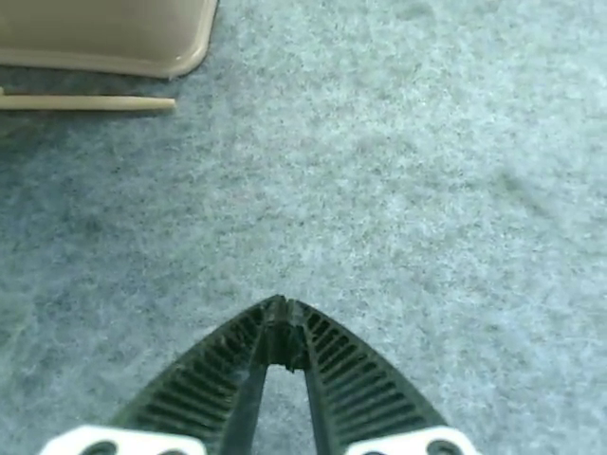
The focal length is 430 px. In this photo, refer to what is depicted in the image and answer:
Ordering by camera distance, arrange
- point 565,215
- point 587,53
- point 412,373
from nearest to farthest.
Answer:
point 412,373
point 565,215
point 587,53

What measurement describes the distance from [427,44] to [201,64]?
0.106 metres

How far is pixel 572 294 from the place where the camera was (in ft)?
0.530

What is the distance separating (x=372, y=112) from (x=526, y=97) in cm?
7.2

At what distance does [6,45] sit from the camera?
18.0 centimetres

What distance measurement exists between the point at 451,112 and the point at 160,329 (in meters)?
0.149

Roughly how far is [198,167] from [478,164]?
0.116m

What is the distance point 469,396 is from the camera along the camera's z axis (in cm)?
14.7

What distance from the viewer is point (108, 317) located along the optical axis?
0.486ft

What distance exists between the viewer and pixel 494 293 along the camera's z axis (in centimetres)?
16.0

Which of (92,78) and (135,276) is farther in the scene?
(92,78)

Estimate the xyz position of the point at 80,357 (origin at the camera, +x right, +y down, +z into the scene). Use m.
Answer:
(-0.078, 0.043, 0.143)

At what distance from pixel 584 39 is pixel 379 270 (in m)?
0.163

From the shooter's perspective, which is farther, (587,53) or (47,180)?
(587,53)

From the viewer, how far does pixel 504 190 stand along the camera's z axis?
0.580ft

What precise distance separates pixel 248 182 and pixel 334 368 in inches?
3.75

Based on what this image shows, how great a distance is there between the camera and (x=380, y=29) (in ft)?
0.676

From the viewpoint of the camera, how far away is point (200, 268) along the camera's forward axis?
0.512ft

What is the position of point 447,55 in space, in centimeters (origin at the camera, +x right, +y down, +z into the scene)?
(6.2, -8.2, 20.2)

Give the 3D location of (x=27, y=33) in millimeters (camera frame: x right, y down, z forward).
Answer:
(-117, -79, 173)

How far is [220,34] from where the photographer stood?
0.201 metres

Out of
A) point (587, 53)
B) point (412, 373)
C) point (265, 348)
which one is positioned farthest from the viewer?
point (587, 53)

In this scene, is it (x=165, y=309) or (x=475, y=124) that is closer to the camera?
(x=165, y=309)
